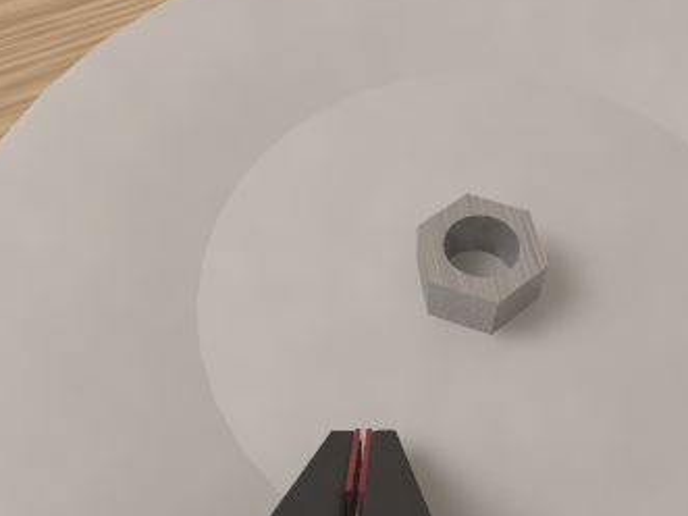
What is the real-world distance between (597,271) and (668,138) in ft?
0.166

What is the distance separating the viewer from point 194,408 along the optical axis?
0.480 feet

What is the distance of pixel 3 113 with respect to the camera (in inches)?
8.21

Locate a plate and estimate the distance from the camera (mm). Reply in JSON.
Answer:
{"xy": [289, 302], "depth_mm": 160}

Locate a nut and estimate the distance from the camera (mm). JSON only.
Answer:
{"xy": [481, 236], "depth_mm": 160}

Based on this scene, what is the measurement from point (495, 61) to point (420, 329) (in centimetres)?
9.2

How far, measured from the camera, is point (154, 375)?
0.149 meters

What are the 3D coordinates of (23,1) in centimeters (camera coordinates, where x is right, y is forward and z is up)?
(-10.4, 24.0, 8.5)

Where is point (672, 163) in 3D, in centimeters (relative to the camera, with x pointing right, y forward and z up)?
(8.6, 17.6, 2.5)

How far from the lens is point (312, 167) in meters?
0.184

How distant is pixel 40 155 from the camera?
0.173m

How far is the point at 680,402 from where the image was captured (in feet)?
0.457

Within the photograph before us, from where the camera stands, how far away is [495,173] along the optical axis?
0.178 metres

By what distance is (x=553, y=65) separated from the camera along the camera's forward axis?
7.80 inches
